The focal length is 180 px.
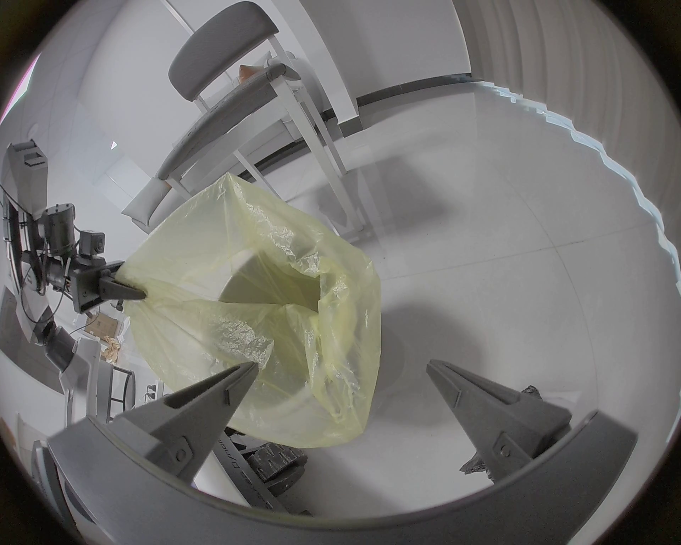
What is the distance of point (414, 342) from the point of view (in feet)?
1.082

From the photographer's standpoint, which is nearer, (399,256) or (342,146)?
(399,256)

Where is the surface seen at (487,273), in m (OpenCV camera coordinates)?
(0.308, 0.000, 0.325)

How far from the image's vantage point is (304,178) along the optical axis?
35.16 inches

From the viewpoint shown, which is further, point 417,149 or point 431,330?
point 417,149

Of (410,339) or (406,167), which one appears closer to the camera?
(410,339)

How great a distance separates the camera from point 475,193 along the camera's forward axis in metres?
0.427

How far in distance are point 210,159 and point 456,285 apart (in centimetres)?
59.4

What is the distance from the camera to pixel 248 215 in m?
0.162

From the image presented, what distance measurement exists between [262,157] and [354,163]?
0.744 metres

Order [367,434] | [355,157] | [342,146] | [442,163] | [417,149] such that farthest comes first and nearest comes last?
[342,146] > [355,157] > [417,149] > [442,163] > [367,434]

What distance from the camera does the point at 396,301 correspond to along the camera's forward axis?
1.267 feet

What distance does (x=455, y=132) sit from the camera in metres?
0.612

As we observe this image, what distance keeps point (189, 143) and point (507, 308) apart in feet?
2.312

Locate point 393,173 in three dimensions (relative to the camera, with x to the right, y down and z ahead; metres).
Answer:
(0.194, -0.365, 0.612)

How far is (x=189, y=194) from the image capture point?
1.187 feet

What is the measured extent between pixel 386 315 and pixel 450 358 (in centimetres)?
15.3

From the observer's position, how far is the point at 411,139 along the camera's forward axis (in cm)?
69.6

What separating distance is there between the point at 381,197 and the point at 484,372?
548mm

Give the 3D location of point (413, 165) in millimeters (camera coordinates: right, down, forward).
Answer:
(265, -395, 592)

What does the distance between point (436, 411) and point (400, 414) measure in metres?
0.063

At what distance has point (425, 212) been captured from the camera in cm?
47.0

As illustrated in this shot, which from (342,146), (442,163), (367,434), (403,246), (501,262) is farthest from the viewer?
(342,146)
